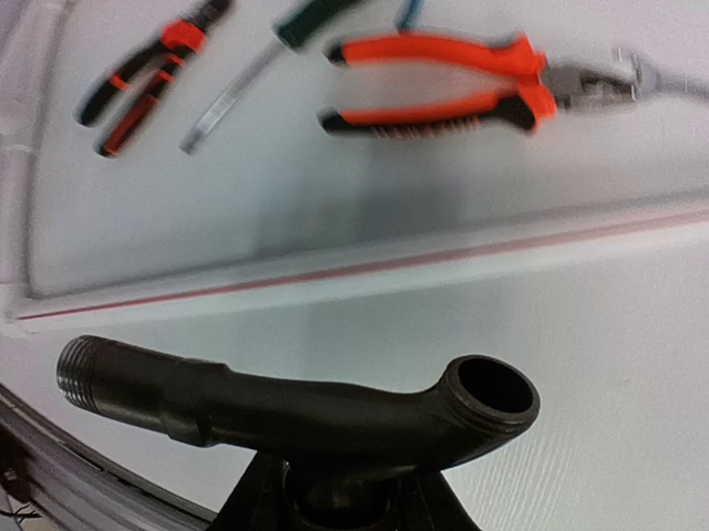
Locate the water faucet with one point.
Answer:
[299,404]

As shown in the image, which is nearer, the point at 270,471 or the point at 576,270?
the point at 270,471

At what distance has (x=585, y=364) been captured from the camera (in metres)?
0.191

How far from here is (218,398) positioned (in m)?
0.069

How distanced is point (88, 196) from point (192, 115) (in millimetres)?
119

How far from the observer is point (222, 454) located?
22.9cm

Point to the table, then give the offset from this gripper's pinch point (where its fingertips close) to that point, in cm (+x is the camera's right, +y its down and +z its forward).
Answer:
(576, 365), offset (13.7, 0.7, 9.9)

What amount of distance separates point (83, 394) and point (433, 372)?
0.180 m

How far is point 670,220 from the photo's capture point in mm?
185

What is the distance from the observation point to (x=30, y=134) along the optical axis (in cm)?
29.4

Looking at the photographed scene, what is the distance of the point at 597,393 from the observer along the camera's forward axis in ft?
0.616

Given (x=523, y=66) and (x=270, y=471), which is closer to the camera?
(x=270, y=471)

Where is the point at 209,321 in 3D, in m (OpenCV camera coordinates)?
(-0.090, 0.036, 0.238)

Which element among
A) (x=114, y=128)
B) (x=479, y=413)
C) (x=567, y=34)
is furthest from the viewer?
(x=114, y=128)

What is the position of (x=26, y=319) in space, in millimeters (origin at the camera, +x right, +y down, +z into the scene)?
(-305, 50, 271)

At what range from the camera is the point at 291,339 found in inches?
8.92

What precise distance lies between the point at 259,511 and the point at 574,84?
25.8 centimetres

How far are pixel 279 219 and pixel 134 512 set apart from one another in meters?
0.265

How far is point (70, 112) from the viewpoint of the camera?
0.955ft
